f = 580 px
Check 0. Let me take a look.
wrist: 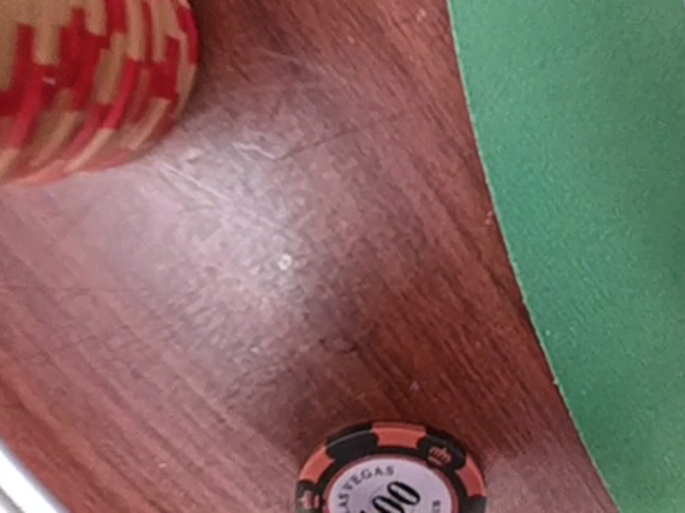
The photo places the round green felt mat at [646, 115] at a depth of 3.5 in.
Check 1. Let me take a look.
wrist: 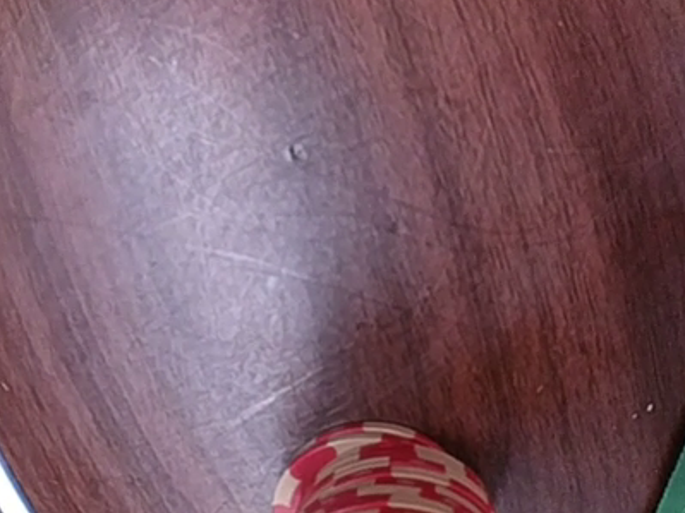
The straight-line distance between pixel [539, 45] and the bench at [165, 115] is 2.8 in.
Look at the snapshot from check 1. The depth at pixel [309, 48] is 4.0 in.
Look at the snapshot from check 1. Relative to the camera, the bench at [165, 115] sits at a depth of 4.2 in.
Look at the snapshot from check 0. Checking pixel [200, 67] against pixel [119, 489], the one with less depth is pixel [200, 67].
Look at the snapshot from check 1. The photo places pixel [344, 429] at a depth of 4.4 in.
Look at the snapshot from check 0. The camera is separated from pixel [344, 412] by 4.3 in.
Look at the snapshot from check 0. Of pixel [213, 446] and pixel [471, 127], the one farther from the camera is pixel [213, 446].
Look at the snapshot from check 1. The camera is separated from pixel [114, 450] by 4.7 in.
